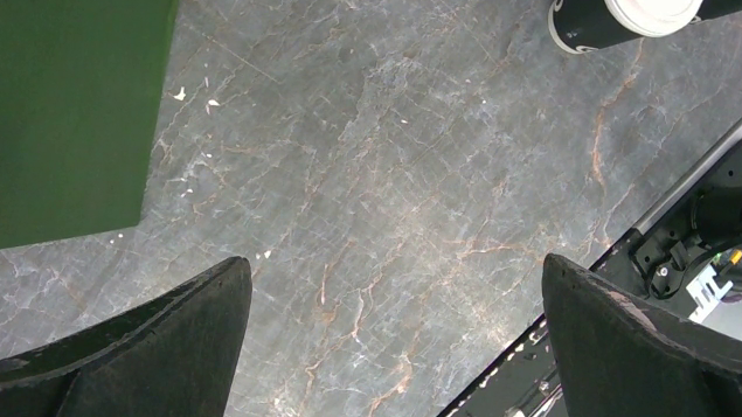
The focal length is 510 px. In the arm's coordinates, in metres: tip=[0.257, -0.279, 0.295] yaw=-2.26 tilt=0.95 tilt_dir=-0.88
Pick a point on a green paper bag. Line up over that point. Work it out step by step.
Green paper bag: pixel (36, 0)
Going straight down, the gripper lands at: (309, 238)
Error right in the picture ≈ -0.114 m
Error up in the picture ≈ 0.089 m
Picture right, in the arm's axes = (cos(yaw), sin(yaw)) = (cos(-2.26), sin(-2.26)) = (-0.636, -0.772)
Picture up, in the arm's axes = (-sin(yaw), cos(yaw)) = (0.772, -0.636)
Move = error right × picture right + error up × picture up = -0.114 × (-0.636, -0.772) + 0.089 × (0.772, -0.636) = (0.141, 0.031) m
New position = tip + move = (0.257, -0.279) + (0.141, 0.031) = (0.398, -0.248) m
Distance to move = √(0.141² + 0.031²) = 0.144 m
Lined up before moving (within 0.02 m)? 0.144 ≥ 0.02, so no
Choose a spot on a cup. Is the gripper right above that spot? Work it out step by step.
Cup: pixel (631, 0)
Going straight down, the gripper lands at: (309, 238)
Error right in the picture ≈ 0.227 m
Error up in the picture ≈ 0.179 m
Picture right, in the arm's axes = (cos(yaw), sin(yaw)) = (cos(-2.26), sin(-2.26)) = (-0.636, -0.772)
Picture up, in the arm's axes = (-sin(yaw), cos(yaw)) = (0.772, -0.636)
Move = error right × picture right + error up × picture up = 0.227 × (-0.636, -0.772) + 0.179 × (0.772, -0.636) = (-0.006, -0.289) m
New position = tip + move = (0.257, -0.279) + (-0.006, -0.289) = (0.251, -0.568) m
Distance to move = √((-0.006)² + (-0.289)²) = 0.289 m
Lined up (within 0.02 m)? 0.289 ≥ 0.02, so no
